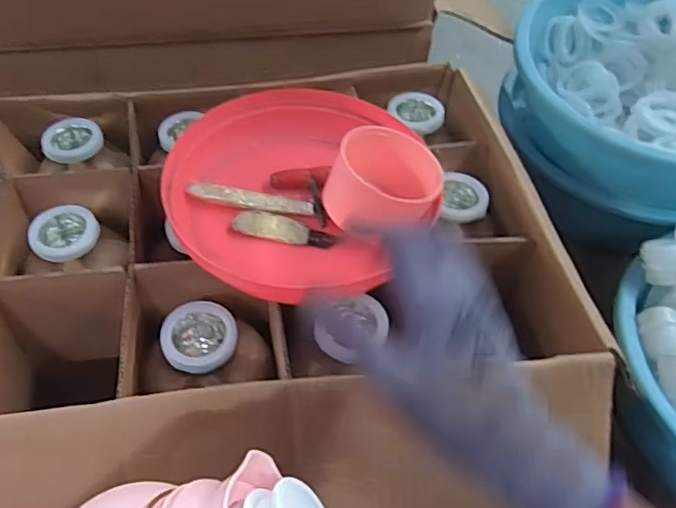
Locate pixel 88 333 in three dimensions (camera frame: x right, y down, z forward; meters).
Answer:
(-0.224, 0.072, 0.516)

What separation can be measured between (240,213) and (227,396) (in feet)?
0.532

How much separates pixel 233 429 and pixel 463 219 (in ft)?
0.931

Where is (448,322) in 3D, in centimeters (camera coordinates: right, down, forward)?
(5.2, 3.2, 28.8)

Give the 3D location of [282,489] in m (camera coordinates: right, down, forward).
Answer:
(-0.025, 0.103, 0.261)

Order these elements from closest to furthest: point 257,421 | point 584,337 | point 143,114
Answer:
point 257,421, point 584,337, point 143,114

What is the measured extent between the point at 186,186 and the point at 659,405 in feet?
1.520

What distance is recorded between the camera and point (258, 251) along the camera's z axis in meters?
0.495

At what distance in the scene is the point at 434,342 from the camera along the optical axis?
28.3 centimetres

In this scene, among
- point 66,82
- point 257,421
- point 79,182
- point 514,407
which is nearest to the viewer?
point 514,407

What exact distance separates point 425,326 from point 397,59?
520mm

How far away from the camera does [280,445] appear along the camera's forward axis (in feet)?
1.399

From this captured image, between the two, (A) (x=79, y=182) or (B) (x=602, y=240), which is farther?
(B) (x=602, y=240)

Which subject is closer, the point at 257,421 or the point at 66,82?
the point at 257,421

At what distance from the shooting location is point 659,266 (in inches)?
25.14

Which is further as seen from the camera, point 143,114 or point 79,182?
point 143,114

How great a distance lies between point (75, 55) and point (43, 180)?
22.9 centimetres

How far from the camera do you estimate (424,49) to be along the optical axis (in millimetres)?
728

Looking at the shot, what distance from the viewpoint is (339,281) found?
0.477 metres

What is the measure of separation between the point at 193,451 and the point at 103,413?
0.223ft

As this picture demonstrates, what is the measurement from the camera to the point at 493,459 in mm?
269

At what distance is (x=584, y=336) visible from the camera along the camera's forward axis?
1.542ft

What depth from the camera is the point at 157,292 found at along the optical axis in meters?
0.500
